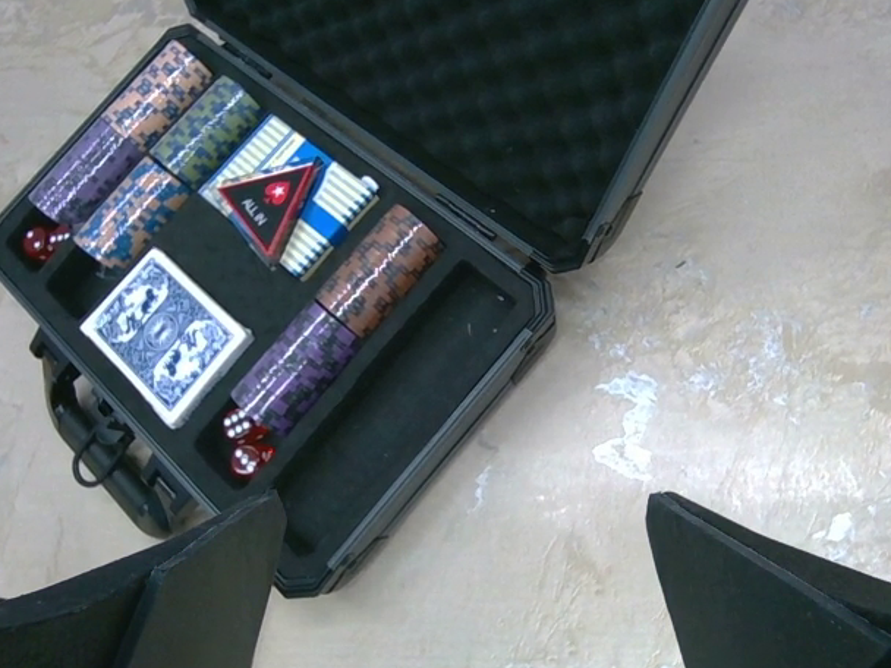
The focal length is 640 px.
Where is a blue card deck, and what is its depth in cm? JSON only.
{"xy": [159, 327], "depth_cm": 36.3}
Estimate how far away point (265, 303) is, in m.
0.358
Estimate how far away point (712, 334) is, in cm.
36.0
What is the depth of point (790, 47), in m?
0.393
